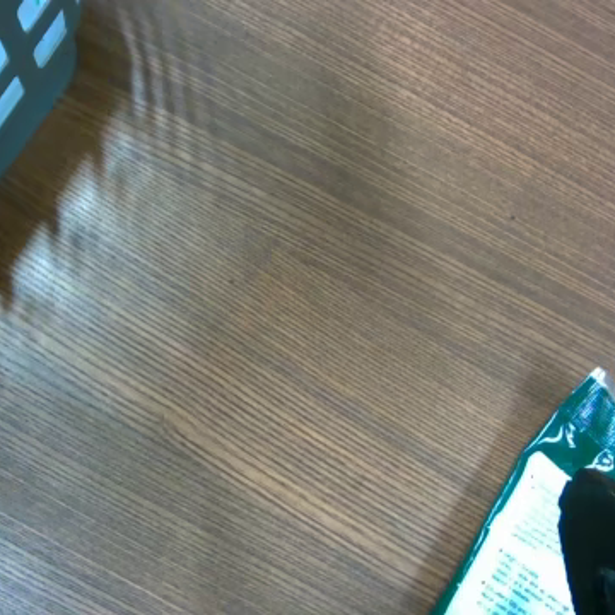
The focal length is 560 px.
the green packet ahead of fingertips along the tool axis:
0.128 m
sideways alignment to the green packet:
0.149 m to the right
